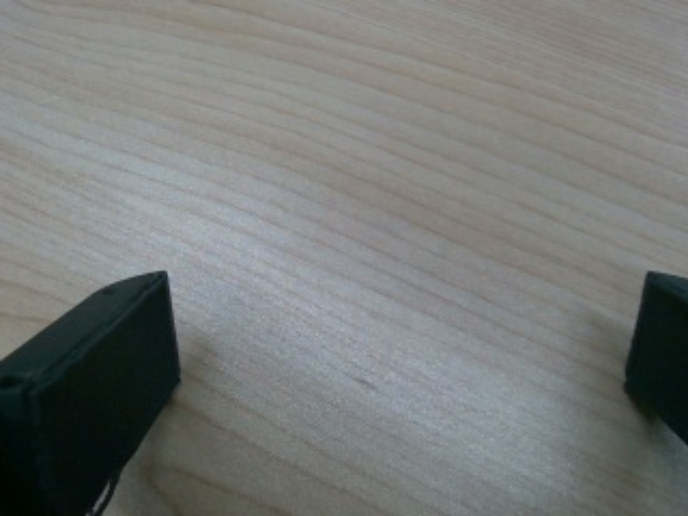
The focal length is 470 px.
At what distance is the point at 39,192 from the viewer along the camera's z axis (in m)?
0.120

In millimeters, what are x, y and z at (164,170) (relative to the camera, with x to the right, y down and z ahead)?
(-46, -22, 122)

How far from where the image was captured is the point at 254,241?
0.366 ft

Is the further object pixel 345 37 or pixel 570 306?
pixel 345 37

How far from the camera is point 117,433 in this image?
6.7cm

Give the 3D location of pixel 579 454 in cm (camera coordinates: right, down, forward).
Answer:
(4.5, 3.8, 8.8)

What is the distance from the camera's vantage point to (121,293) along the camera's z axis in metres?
0.074

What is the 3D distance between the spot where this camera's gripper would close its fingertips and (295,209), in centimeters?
3.1

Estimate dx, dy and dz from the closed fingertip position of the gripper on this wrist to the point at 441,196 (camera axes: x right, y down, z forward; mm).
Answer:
(12, -22, 3)

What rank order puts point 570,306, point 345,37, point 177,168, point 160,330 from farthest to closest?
point 345,37 → point 177,168 → point 570,306 → point 160,330

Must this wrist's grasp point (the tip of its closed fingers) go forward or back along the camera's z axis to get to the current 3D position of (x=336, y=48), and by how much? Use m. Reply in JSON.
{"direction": "forward", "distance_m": 0.028}

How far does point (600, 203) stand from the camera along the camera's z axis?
0.113 meters

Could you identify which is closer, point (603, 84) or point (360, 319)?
point (360, 319)

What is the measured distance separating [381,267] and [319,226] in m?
0.018

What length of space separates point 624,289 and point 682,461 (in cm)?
3.6

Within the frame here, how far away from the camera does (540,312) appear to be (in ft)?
0.331

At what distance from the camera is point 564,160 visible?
119 millimetres

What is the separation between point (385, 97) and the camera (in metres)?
0.130

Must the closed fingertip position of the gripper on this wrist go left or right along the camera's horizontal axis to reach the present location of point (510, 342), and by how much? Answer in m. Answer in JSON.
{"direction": "right", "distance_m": 0.023}

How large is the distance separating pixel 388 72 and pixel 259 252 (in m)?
0.067

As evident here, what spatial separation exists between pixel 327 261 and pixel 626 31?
0.119 meters

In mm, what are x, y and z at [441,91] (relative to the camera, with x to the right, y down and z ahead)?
(28, -47, 131)

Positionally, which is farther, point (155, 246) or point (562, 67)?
point (562, 67)

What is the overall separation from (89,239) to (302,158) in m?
0.055

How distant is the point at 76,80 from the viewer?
0.138 meters

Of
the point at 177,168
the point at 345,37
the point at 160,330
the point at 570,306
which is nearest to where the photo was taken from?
the point at 160,330

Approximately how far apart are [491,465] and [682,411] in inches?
1.34
